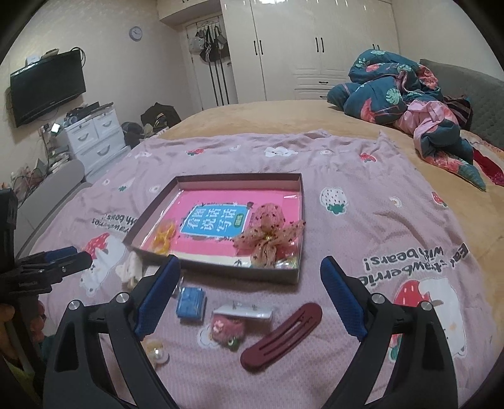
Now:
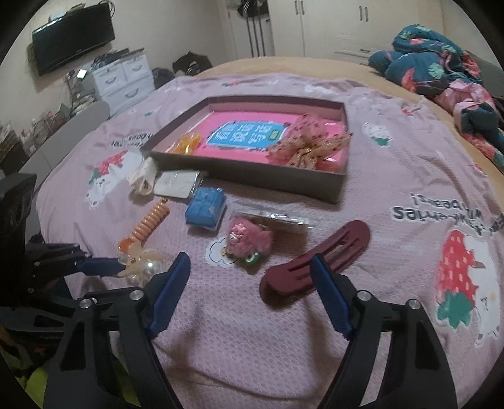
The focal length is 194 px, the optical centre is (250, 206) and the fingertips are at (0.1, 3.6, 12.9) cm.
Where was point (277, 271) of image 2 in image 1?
[251, 352]
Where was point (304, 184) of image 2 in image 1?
[266, 275]
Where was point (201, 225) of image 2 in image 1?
[190, 317]
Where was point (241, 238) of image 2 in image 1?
[222, 330]
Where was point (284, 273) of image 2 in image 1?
[256, 352]
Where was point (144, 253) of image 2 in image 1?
[149, 344]
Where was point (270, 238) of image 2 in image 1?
[243, 327]
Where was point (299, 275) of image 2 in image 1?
[267, 351]
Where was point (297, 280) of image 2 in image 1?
[266, 355]
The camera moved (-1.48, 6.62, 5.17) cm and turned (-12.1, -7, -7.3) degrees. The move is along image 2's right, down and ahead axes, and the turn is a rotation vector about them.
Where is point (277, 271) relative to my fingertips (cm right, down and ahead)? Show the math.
In image 1: (251, 352)
Lens distortion: too large to triangulate
Depth ≈ 13.3 cm
Right of the camera ≈ 2.0 cm
Down from the camera ≈ 4.7 cm
Offset = (right, down, depth) − fingertips = (2.0, 4.7, 13.3) − (0.1, 3.6, 12.9) = (1.9, 1.1, 0.4) cm
Is that point where the fingertips would close? maybe
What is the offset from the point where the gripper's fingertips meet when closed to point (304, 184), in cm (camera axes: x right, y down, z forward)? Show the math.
In image 1: (266, 275)
Lens distortion: too large to triangulate
Depth ≈ 19.6 cm
Right of the camera ≈ 5.6 cm
Down from the camera ≈ -2.3 cm
Offset = (right, down, depth) − fingertips = (5.6, -2.3, 19.6) − (0.1, 3.6, 12.9) = (5.5, -5.9, 6.7) cm
Is that point where the fingertips would close? no
